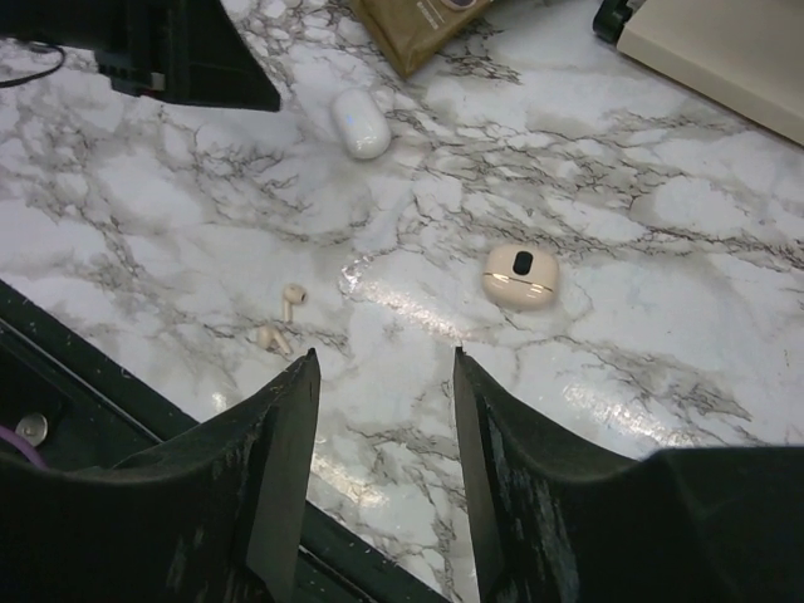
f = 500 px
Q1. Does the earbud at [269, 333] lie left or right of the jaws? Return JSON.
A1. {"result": "left"}

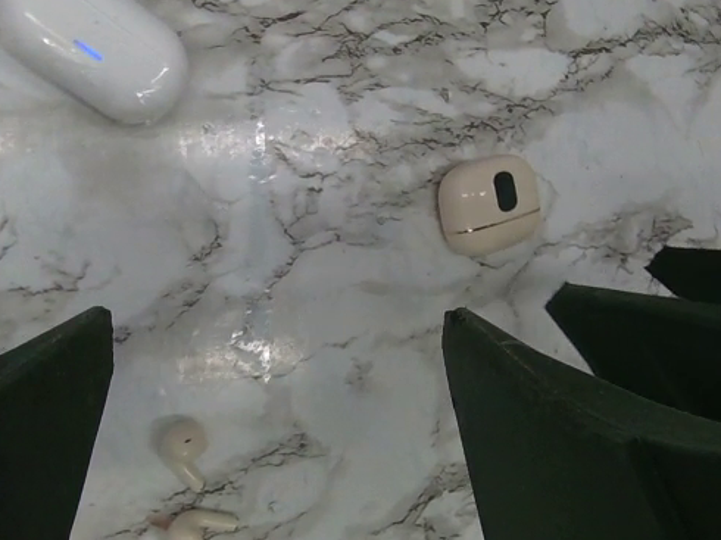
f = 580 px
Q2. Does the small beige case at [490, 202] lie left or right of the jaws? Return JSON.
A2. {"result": "right"}

